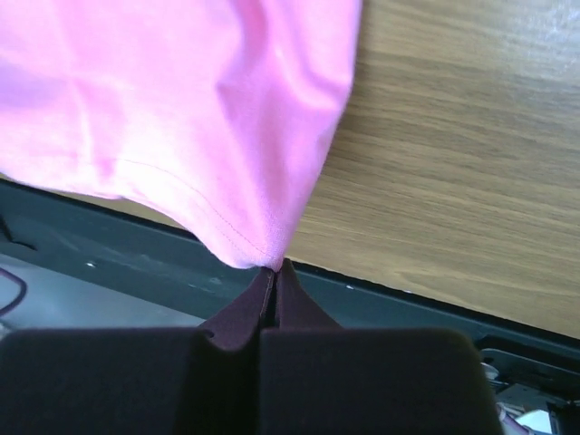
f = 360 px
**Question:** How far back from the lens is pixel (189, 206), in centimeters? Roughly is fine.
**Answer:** Its depth is about 19 centimeters.

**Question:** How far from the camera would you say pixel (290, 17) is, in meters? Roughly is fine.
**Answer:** About 0.13 meters from the camera.

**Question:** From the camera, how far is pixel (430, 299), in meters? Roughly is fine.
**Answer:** 0.23 meters or so.

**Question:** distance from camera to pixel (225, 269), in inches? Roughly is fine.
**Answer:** 11 inches.

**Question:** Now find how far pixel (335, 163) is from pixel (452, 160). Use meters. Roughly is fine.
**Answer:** About 0.05 meters, straight-line.

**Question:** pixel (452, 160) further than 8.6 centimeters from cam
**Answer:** yes

